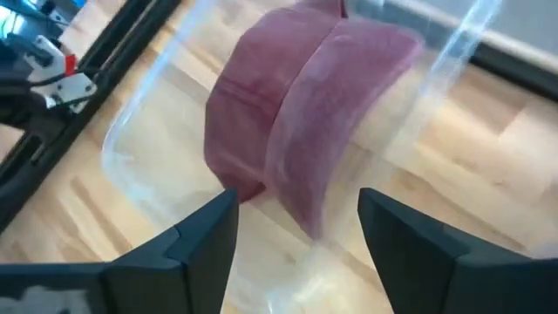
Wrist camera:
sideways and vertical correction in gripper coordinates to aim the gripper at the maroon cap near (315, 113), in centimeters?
right 1.1 cm, up 2.1 cm
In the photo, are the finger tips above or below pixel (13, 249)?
above
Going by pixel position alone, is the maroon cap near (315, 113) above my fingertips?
yes
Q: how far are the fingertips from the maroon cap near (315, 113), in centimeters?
7.2 cm
